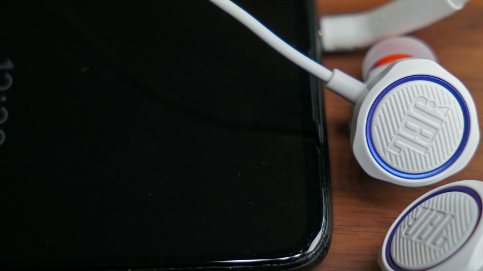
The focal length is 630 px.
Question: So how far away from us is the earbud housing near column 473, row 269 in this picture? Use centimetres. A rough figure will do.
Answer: 9 cm

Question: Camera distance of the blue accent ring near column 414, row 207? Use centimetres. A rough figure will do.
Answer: 11 cm

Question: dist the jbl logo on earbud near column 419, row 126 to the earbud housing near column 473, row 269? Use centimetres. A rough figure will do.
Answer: 3 cm

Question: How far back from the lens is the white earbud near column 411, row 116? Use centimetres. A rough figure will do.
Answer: 11 cm

